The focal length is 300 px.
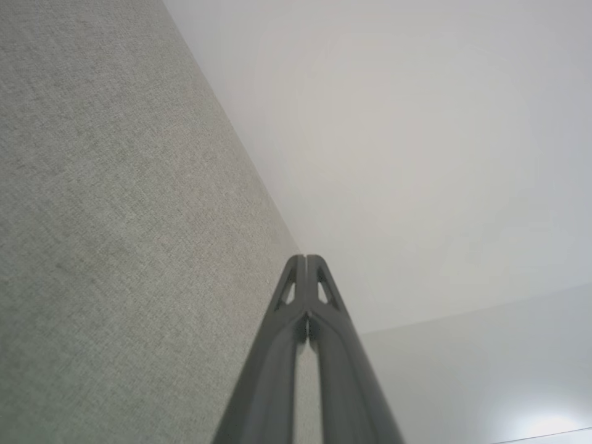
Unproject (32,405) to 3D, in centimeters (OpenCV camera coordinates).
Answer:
(-11.2, 7.8, 12.9)

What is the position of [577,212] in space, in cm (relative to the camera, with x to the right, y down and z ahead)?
(56.4, -1.8, 56.4)

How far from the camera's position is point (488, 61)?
0.446 metres

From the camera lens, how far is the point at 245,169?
0.389 meters

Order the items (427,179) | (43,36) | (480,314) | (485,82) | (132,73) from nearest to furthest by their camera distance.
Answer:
(43,36), (132,73), (485,82), (427,179), (480,314)

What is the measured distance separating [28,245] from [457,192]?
25.60 inches

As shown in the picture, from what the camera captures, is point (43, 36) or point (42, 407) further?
point (43, 36)

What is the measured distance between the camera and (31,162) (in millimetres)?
153

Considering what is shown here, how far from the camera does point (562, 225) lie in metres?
0.588

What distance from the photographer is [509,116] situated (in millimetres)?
486

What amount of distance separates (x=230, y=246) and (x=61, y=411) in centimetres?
16.9

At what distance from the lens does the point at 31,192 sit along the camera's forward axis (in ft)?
0.493

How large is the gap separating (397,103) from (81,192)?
50.5 cm

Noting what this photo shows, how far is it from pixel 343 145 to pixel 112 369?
523 millimetres

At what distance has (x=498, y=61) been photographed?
442 mm

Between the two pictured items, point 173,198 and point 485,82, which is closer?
point 173,198

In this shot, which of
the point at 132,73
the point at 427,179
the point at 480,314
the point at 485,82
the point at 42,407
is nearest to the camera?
the point at 42,407

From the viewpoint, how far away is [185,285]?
0.735 ft

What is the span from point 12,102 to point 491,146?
0.630 meters

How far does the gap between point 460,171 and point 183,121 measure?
516 millimetres

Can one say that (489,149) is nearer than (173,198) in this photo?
No

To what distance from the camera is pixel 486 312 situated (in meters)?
0.771

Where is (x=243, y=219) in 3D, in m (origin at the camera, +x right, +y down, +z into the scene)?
(-0.056, -0.003, 0.329)
